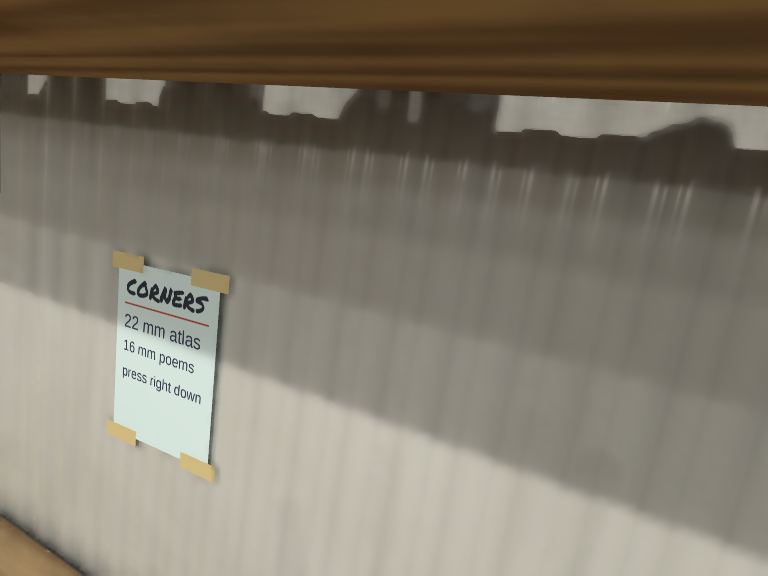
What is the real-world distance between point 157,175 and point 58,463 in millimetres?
413

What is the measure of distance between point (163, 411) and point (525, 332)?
39.4 centimetres

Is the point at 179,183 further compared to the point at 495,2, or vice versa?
the point at 179,183

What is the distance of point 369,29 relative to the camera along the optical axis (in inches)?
8.54

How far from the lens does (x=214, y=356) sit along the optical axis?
467mm

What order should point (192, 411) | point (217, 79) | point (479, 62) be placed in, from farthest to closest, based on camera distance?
point (192, 411), point (217, 79), point (479, 62)

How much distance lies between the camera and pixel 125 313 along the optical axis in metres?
0.519

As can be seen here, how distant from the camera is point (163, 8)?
23.2 cm

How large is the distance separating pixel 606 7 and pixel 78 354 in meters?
0.631

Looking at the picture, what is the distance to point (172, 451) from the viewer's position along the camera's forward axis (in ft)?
1.662

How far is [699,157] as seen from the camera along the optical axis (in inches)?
11.17

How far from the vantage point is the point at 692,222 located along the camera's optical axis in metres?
0.288

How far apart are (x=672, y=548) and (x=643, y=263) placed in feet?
0.624

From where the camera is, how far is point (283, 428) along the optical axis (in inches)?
17.48

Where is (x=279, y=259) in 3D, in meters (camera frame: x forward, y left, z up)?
(0.425, 0.095, 0.026)

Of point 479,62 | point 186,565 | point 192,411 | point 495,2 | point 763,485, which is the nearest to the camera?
point 495,2

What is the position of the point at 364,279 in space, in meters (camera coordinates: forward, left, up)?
(0.393, 0.016, 0.007)

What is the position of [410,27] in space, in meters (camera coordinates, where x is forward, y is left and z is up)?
(0.207, -0.012, 0.115)

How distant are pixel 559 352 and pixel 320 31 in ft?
0.824

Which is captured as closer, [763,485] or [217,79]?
[763,485]

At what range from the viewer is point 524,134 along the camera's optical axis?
0.325 m

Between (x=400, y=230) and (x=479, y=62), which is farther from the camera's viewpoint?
(x=400, y=230)

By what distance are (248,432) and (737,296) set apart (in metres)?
0.416
